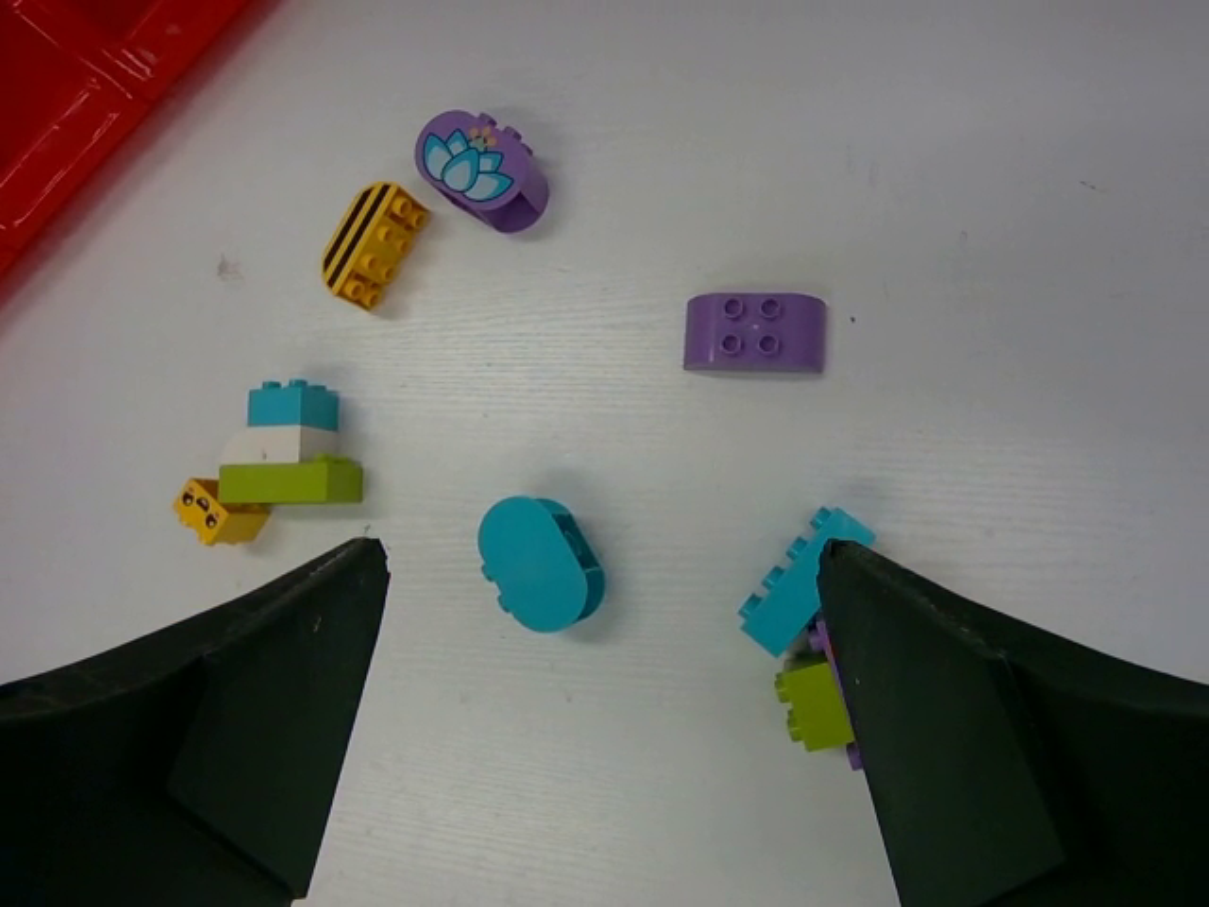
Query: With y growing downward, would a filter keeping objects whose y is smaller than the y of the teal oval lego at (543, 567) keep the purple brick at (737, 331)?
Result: yes
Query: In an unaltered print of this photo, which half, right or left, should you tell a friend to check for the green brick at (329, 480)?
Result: left
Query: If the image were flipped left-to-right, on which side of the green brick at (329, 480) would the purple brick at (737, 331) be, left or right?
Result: left
